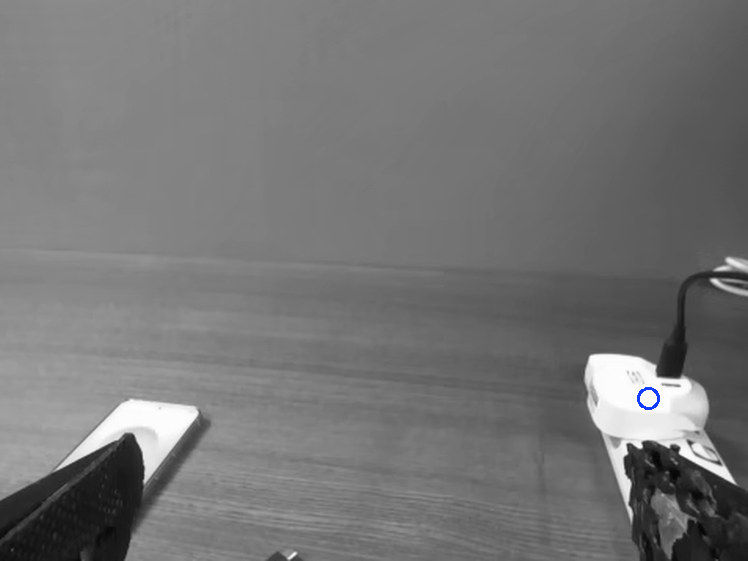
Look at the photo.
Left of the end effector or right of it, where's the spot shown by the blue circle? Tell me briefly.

From what I can see, right.

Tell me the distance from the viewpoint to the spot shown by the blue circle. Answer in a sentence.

The spot shown by the blue circle sits about 12.7 inches away.

